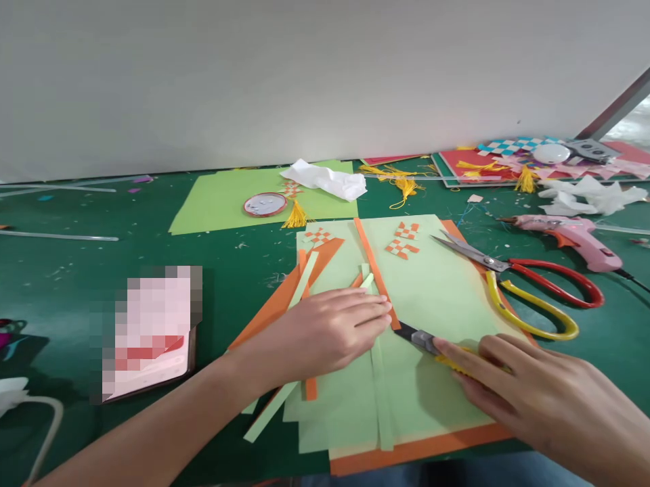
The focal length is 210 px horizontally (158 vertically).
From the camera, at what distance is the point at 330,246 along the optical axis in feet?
1.008

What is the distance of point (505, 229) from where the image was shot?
278 millimetres

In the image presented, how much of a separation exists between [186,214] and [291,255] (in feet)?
0.748

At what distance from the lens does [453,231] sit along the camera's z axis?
0.947 feet

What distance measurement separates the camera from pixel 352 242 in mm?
303

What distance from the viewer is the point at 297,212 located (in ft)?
1.201

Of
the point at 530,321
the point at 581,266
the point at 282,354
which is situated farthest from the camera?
the point at 581,266

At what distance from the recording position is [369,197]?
0.373 meters

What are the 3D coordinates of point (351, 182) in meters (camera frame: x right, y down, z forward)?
(0.049, -0.145, 0.375)

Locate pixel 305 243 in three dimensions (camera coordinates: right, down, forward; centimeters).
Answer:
(-2.7, -0.1, 31.6)

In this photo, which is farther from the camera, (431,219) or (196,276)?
(431,219)

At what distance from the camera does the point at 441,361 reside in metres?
0.180

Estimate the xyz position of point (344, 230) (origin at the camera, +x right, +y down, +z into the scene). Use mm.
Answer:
(32, -26, 323)

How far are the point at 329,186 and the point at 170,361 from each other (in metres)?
0.367

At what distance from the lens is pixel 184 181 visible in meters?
0.480

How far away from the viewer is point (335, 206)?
1.206ft

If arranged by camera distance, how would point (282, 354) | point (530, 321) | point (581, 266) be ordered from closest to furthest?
point (282, 354), point (530, 321), point (581, 266)

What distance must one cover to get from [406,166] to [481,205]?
19.2 cm

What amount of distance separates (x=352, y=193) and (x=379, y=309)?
0.260m

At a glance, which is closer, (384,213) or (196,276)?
(196,276)

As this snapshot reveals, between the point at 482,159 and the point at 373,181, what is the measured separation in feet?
0.749

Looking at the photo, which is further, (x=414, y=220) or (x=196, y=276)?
(x=414, y=220)

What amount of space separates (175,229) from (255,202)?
0.443 ft
